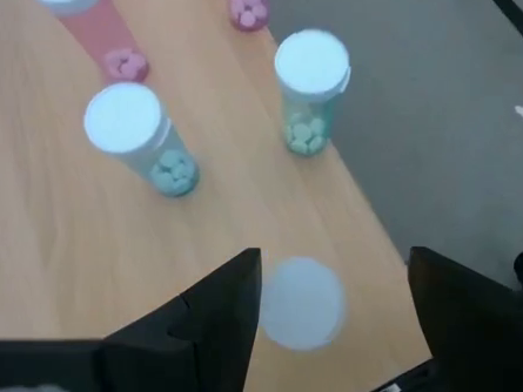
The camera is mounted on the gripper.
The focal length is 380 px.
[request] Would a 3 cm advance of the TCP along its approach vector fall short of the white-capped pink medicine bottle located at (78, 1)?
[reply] Yes.
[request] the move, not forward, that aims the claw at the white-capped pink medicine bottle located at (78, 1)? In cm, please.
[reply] left: 9.3, up: 7.5
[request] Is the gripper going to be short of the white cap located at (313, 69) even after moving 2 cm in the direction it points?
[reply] Yes.
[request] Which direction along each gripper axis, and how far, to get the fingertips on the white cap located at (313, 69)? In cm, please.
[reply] left: 0.5, up: 5.1, forward: 4.4
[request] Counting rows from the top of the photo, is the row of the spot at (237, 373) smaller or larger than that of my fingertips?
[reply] Larger.
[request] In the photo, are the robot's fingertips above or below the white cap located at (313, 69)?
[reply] Below.
